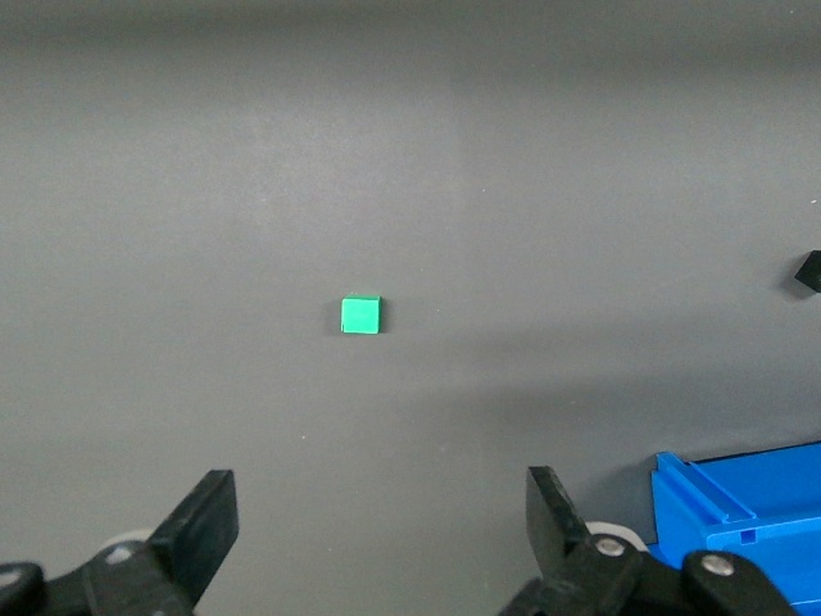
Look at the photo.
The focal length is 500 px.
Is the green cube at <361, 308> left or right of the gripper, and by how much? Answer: Left by 4.7 cm.
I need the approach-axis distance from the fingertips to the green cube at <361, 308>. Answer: 37.2 cm.
